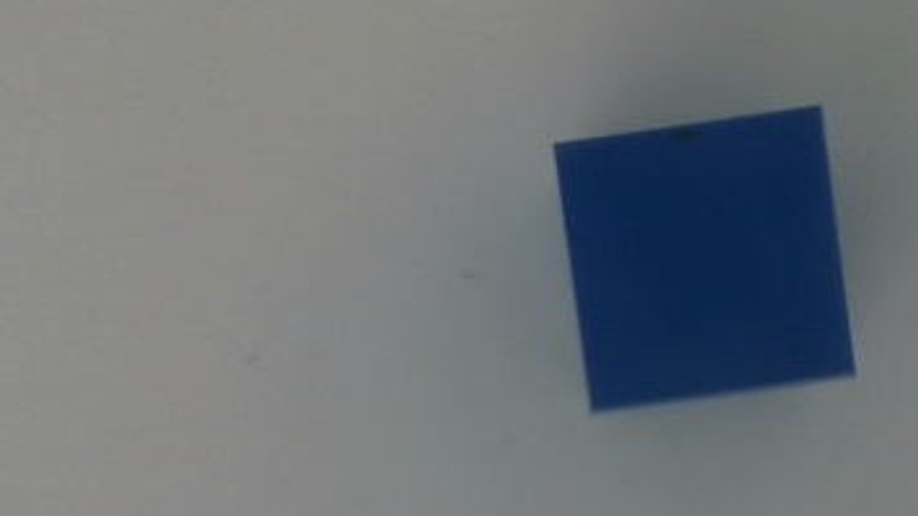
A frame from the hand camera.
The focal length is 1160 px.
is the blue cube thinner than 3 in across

Yes.

